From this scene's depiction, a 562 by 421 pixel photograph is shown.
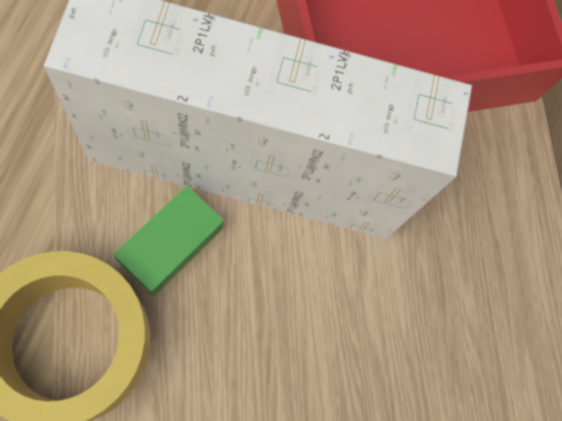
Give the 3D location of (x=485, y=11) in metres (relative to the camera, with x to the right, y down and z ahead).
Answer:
(0.171, -0.167, 0.558)

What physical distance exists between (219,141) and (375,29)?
0.22 meters

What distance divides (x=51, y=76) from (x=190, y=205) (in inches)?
5.40

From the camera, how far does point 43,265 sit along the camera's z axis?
41.6 cm

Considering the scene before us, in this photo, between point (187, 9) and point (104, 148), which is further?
point (104, 148)

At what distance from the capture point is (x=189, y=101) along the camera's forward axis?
352 mm

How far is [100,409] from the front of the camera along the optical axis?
397 mm

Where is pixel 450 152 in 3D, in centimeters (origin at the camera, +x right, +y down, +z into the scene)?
(9.2, -3.2, 36.0)

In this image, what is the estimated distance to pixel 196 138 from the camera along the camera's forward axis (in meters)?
0.40

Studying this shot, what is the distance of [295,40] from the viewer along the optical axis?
0.37 m

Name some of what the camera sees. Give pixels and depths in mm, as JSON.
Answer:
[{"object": "box", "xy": [255, 113], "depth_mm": 354}, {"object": "block", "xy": [169, 240], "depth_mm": 453}]

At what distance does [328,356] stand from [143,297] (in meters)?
0.14

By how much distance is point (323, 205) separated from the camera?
45.7cm

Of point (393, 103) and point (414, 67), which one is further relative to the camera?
point (414, 67)

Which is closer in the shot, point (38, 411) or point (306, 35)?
point (38, 411)

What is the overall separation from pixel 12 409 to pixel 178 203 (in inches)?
6.51

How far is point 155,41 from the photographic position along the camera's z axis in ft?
1.18

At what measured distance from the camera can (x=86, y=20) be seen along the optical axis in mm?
358
